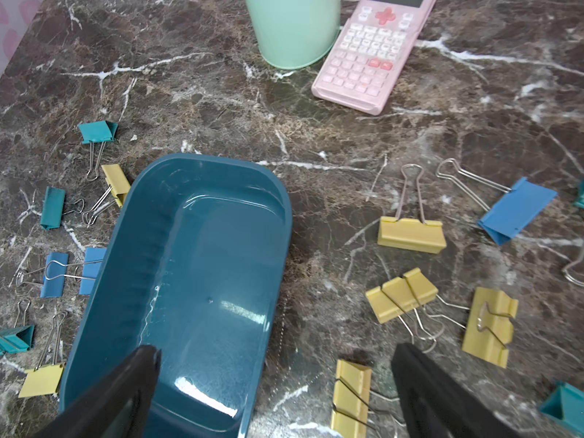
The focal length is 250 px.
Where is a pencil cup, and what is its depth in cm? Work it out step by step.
Pixel: (292, 34)
Opposite edges: (255, 35), (337, 35)
Size in the image = 337 - 255 = 82 px
True size: about 9.7 cm
Distance from the camera = focal length * true size / size in the image = 250 * 9.7 / 82 = 29.6 cm
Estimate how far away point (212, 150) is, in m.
0.31
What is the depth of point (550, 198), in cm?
19.6
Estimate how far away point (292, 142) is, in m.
0.28
